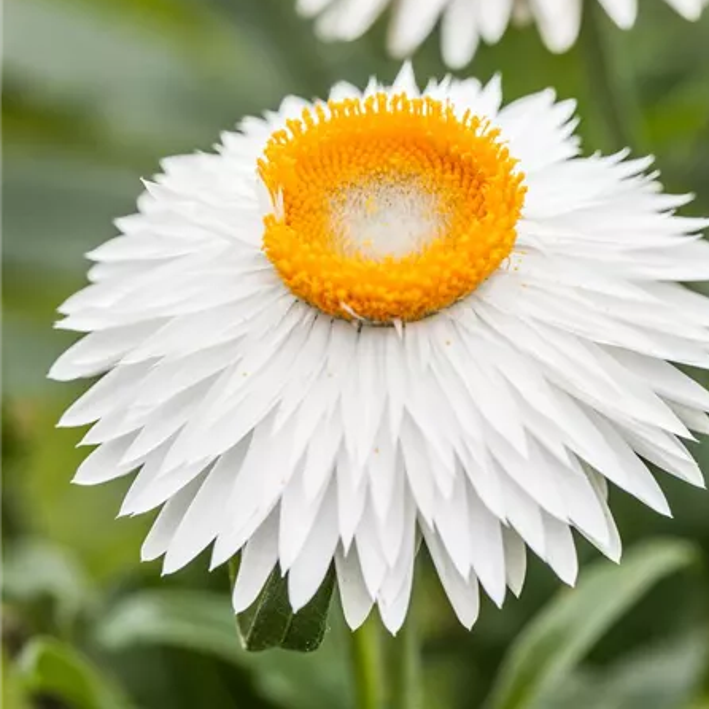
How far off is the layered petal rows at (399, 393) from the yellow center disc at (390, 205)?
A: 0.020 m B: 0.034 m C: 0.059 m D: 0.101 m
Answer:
A
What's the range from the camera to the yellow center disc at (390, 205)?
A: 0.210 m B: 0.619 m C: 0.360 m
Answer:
A
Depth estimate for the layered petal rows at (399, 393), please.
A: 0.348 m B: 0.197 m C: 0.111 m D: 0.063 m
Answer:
B
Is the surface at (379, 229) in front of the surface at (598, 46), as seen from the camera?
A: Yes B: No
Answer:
A
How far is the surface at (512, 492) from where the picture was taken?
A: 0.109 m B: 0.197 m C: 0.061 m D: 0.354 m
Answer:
B
